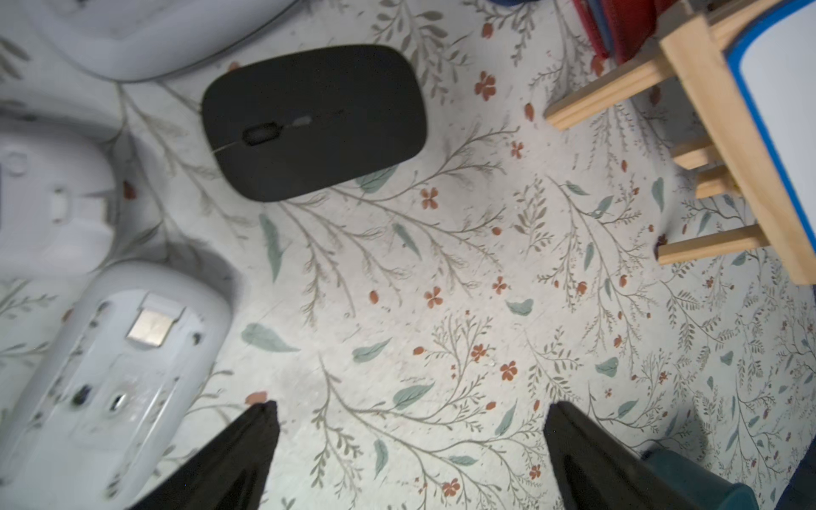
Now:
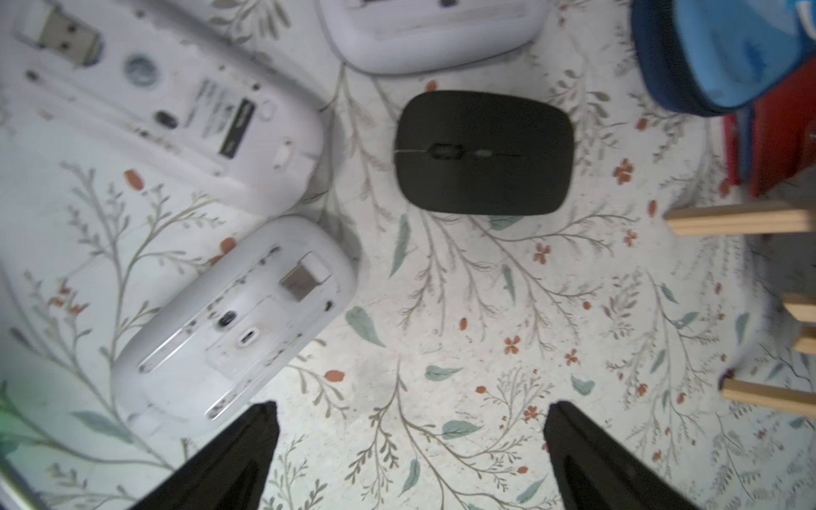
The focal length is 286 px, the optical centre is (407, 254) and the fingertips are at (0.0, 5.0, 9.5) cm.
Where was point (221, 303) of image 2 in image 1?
[63, 383]
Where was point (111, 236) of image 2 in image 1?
out of view
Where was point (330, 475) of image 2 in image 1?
[294, 489]
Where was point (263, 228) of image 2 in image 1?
[90, 288]
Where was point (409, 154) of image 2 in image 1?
[224, 151]
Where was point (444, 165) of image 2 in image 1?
[265, 148]
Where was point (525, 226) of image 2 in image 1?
[401, 178]
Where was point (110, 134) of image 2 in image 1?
out of view
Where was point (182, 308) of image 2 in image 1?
[23, 405]
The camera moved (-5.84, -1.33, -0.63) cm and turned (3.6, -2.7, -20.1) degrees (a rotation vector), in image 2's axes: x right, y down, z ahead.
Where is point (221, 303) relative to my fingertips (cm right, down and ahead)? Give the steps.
Match in image 1: (63, 383)
Lens distortion: small
Corrected for the turn = (63, 383) rotated by (-3.6, 2.7, 20.1) degrees = (64, 276)
Shift in x = 64 - 221 = -157 px
Pixels from centre = 64 - 407 = -343 px
Depth = (focal length · move right - pixels from centre · move ahead) / shift = (286 · (-5.84) - (-343) · (-0.63)) / (-157) = (-1670.24 - 216.09) / (-157) = -1886.33 / (-157) = 12.0 cm
Right of the camera ≈ -7.8 cm
Down from the camera ≈ 1.9 cm
Offset = (right, down, depth) - fingertips = (-7.8, 1.9, 12.0) - (0.0, 5.0, 9.5) = (-7.8, -3.1, 2.5) cm
Between the fingers? no
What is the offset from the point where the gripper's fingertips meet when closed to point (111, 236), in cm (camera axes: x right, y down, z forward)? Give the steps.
Match in image 1: out of view, so can't triangulate
Depth ≈ 13.0 cm
Right of the camera = (x - centre x) · depth / focal length = (111 - 407) · 13.0 / 286 = -13.5 cm
Down from the camera = (y - centre y) · depth / focal length = (236 - 254) · 13.0 / 286 = -0.8 cm
Offset = (right, down, depth) - fingertips = (-13.5, -0.8, 13.0) - (0.0, 5.0, 9.5) = (-13.5, -5.8, 3.5) cm
Between the fingers? no
